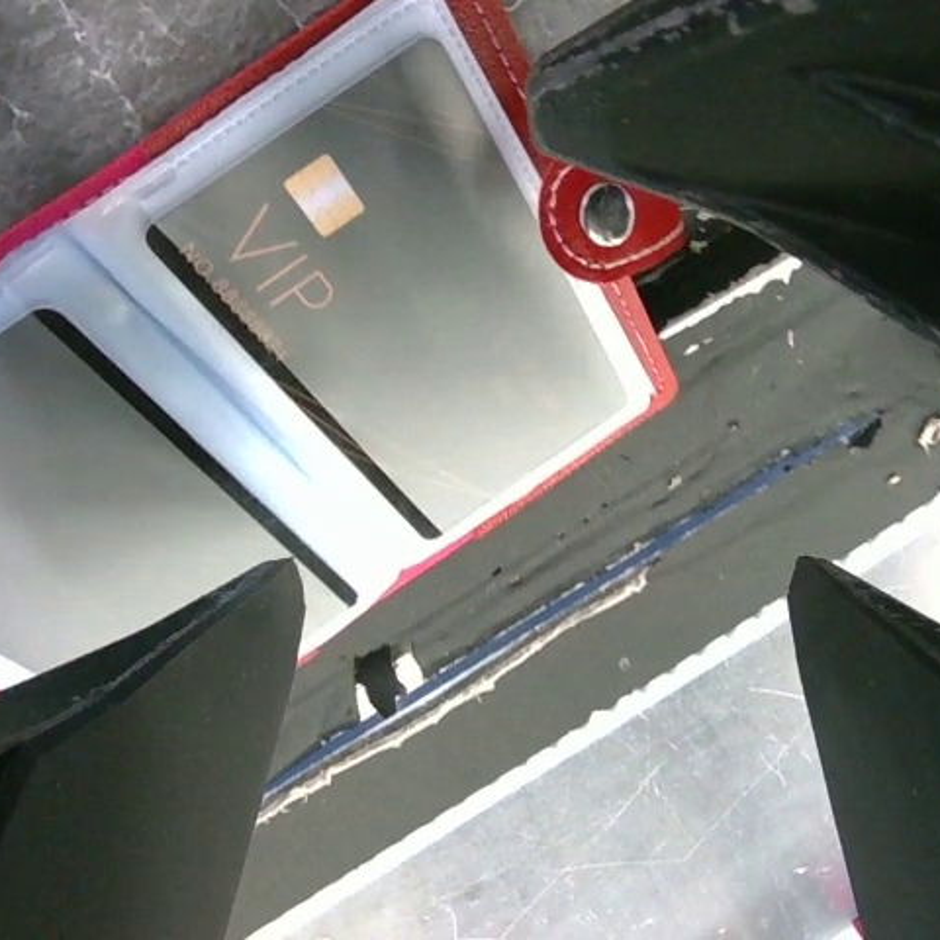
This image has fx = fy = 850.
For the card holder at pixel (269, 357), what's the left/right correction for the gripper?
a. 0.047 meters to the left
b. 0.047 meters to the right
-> a
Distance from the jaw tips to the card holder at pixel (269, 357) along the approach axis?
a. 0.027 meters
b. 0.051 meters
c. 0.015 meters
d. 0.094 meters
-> a
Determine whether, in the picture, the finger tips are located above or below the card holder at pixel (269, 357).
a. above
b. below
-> b
